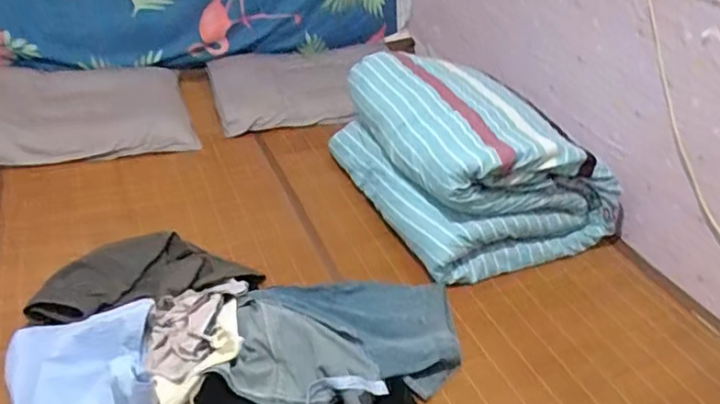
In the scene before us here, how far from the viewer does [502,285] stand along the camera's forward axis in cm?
140.8

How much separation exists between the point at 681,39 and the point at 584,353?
0.722 metres

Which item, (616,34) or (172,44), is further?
(172,44)

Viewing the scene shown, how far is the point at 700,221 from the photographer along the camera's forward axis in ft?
4.552

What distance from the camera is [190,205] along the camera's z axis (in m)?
1.761

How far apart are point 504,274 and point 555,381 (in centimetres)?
28.2

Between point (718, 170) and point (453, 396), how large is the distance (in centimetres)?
77.5

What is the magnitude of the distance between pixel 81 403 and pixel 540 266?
3.421ft

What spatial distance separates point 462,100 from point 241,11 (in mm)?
983

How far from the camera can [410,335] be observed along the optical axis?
4.340 feet

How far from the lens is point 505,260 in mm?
1440

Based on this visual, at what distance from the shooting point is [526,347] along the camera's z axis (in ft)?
4.266

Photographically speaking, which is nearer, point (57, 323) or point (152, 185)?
point (57, 323)

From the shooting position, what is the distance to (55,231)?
157.9 cm

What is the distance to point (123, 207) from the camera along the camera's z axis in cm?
168.6

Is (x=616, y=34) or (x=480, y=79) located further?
(x=480, y=79)

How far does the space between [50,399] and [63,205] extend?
770mm

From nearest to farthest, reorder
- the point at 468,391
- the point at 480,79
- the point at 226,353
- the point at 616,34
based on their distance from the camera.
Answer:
1. the point at 226,353
2. the point at 468,391
3. the point at 616,34
4. the point at 480,79

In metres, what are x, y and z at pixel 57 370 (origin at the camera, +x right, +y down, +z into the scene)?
(-0.539, 0.300, 1.061)

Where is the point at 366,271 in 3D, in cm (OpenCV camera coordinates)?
(1.9, 18.9, 162.9)

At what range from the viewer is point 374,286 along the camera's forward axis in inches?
54.58

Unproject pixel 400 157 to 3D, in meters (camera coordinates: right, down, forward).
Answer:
(0.106, -0.115, 1.544)

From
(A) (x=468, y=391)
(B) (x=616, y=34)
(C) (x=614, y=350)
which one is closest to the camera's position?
(A) (x=468, y=391)
